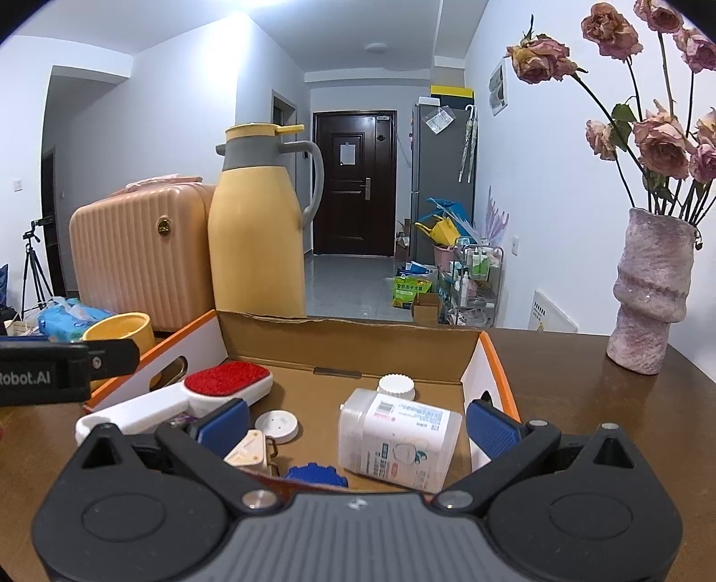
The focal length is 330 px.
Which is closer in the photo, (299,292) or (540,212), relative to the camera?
(299,292)

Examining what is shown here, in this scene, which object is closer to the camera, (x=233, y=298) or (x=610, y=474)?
(x=610, y=474)

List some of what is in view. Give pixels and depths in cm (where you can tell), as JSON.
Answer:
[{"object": "cream small box", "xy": [249, 455], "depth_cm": 21.8}, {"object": "blue cap", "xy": [317, 476]}, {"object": "white round cap", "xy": [276, 425], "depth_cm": 28.8}, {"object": "open cardboard box", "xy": [349, 340], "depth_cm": 37.9}]

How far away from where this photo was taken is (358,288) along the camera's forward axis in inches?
133.19

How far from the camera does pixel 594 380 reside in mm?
371

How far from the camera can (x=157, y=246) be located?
0.413 m

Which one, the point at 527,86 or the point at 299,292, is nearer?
the point at 299,292

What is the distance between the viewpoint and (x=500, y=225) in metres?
1.907

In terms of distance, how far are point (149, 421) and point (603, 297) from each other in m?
1.075

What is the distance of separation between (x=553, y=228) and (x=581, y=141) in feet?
1.318

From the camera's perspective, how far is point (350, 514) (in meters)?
0.052

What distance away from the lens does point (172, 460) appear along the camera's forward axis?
7.0 cm

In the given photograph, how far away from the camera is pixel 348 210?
4416 mm

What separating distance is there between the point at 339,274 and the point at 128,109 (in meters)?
3.072

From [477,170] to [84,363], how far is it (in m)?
2.969

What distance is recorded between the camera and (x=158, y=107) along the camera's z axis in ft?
7.121

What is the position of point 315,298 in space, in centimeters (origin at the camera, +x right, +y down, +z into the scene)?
(-41.1, -23.1, 311.2)

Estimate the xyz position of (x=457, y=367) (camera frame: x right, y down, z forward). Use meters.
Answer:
(0.111, 0.050, 0.364)
